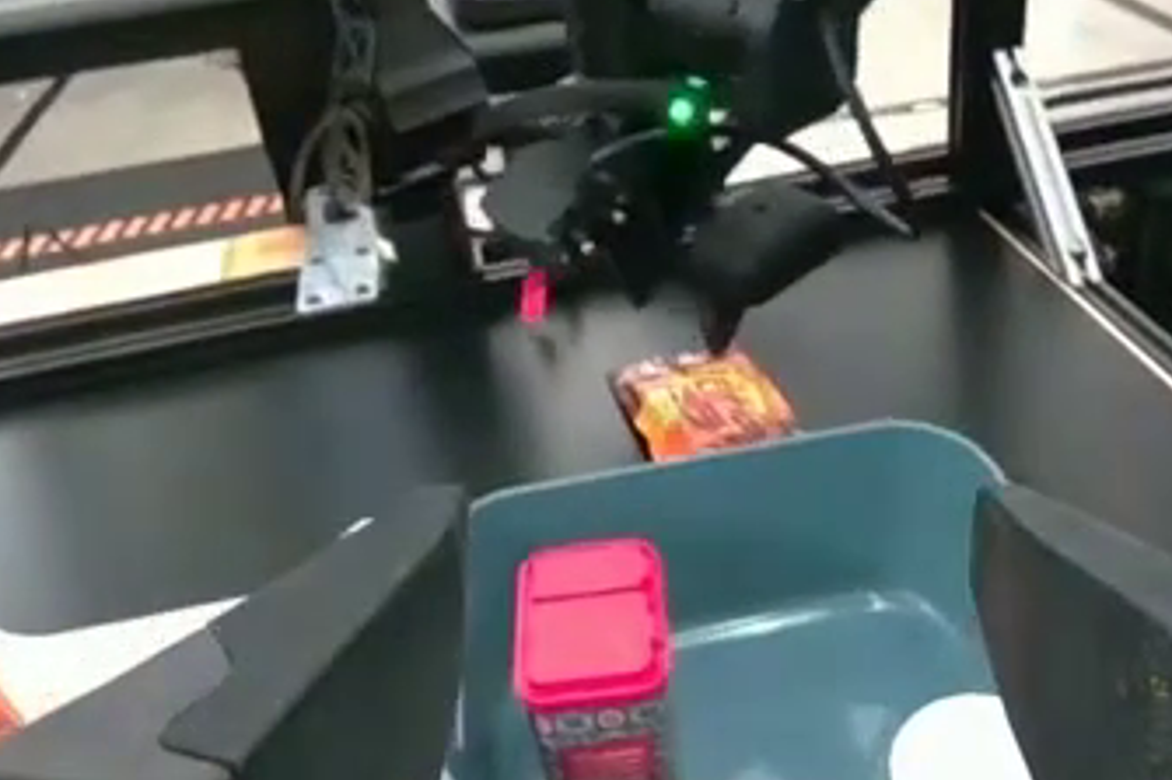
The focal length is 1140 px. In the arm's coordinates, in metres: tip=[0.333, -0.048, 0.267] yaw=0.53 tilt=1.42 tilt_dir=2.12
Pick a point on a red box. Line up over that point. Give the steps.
Red box: pixel (592, 641)
Spot straight below the gripper: below the picture
Gap right in the picture: about -0.039 m
Gap up in the picture: about 0.175 m
Picture right, in the arm's axes = (cos(yaw), sin(yaw)) = (cos(0.53), sin(0.53)) = (0.863, 0.506)
Picture up, in the arm's axes = (-sin(yaw), cos(yaw)) = (-0.506, 0.863)
Move = gap right * picture right + gap up * picture up = -0.039 * (0.863, 0.506) + 0.175 * (-0.506, 0.863) = (-0.122, 0.131) m
Target = tip + move = (0.333, -0.048) + (-0.122, 0.131) = (0.211, 0.083) m
Distance to move = sqrt((-0.122)^2 + 0.131^2) = 0.179 m
Already lined up (within 0.02 m)? 0.179 >= 0.02, so no
